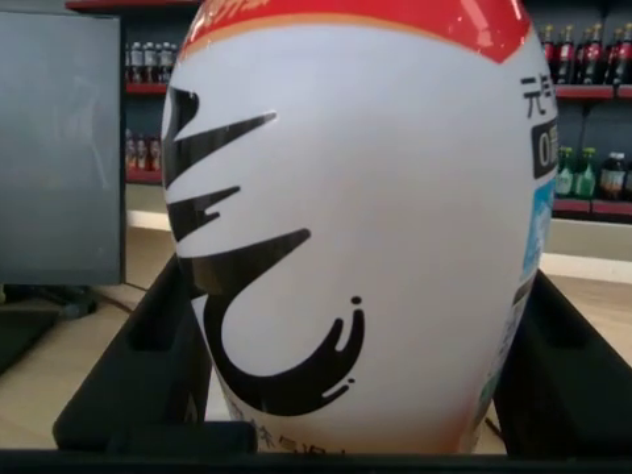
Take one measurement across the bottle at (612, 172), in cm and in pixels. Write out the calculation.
Actual span ≈ 15.6 cm
Edge pixels: (610, 199), (614, 152)
Span in the image = √((614 − 610)² + (199 − 152)²) = 47 px
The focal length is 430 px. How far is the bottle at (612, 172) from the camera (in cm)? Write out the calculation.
Distance = focal length × actual span ÷ span in the image = 430 × 15.6 ÷ 47 = 142.7 cm
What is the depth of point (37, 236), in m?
0.425
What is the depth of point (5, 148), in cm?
42.0
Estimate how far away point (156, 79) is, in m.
1.639
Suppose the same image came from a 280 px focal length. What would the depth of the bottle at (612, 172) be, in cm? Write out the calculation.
Distance = focal length × actual span ÷ span in the image = 280 × 15.6 ÷ 47 = 92.9 cm
